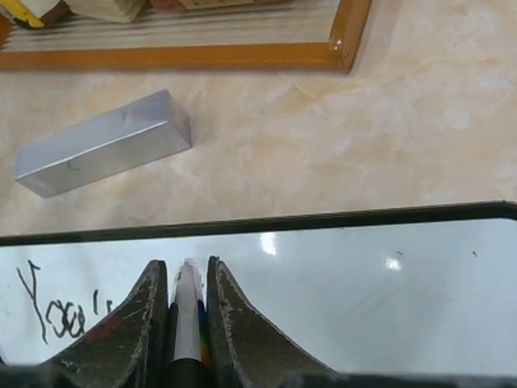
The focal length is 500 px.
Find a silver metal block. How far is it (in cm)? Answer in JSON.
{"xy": [137, 134], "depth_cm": 42.8}
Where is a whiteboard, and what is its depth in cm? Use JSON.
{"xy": [418, 298], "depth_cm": 19.2}
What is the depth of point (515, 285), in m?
0.18
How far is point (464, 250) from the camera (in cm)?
18.2
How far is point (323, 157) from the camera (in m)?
0.39
